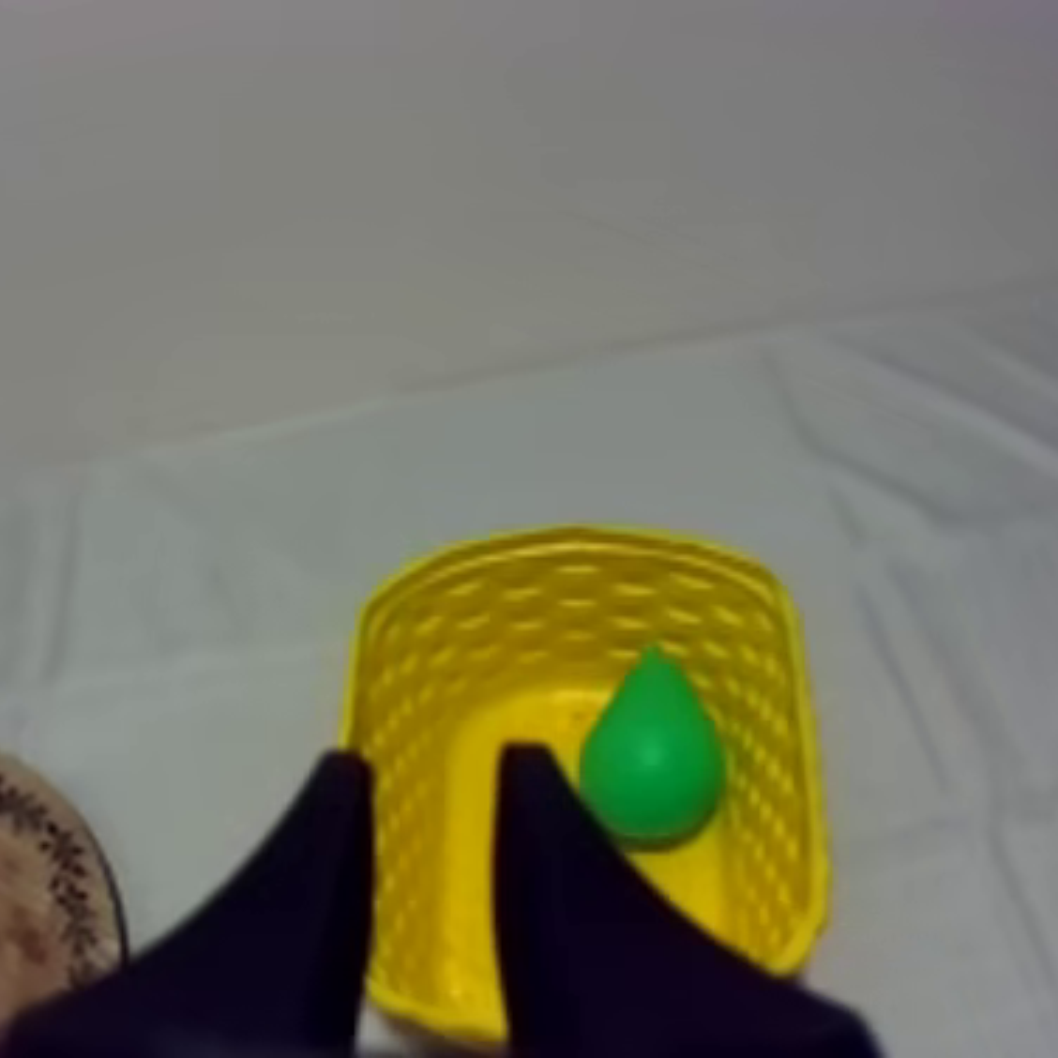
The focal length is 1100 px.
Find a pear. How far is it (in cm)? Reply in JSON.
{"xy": [651, 755], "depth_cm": 44.3}
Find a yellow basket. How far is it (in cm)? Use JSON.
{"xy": [780, 761], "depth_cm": 41.1}
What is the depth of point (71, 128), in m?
0.53
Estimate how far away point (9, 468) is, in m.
0.68
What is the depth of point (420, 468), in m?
0.64
